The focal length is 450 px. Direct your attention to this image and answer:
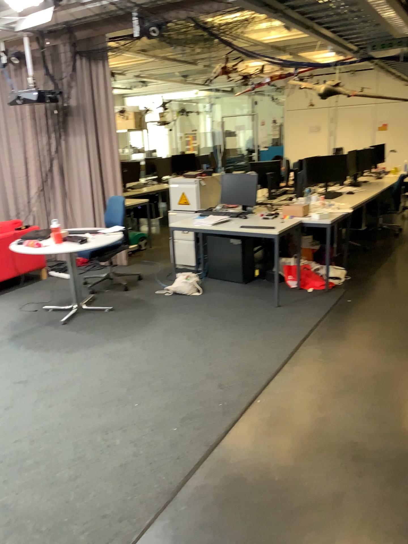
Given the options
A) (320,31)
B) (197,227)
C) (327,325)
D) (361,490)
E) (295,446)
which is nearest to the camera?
(361,490)

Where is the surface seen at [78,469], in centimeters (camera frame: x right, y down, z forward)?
(-62, 101, 225)

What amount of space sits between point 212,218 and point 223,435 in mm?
2658

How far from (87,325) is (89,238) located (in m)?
0.82

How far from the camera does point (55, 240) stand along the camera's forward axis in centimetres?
415

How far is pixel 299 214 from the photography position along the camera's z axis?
15.4 feet

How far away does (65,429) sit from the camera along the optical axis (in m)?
2.57

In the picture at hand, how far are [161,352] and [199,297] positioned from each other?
119cm

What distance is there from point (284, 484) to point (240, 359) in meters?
1.25

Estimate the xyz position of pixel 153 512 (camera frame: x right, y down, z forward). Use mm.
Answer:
(-219, 1075, 1976)

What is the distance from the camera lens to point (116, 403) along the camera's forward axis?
9.18 ft

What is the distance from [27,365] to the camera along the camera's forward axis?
3326 millimetres

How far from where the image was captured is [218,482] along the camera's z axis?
2.12 m

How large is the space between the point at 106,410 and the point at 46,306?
2054mm

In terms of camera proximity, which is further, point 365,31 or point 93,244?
point 93,244

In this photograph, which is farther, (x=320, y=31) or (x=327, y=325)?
(x=327, y=325)

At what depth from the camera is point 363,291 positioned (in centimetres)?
448

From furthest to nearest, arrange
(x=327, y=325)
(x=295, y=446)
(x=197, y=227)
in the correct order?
(x=197, y=227) → (x=327, y=325) → (x=295, y=446)

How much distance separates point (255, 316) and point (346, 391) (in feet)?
4.41

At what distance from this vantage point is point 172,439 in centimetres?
244

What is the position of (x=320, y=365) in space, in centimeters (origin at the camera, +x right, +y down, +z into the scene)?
(81, 69, 312)

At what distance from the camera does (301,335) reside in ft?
11.8

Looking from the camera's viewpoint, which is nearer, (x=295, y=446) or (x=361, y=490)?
(x=361, y=490)
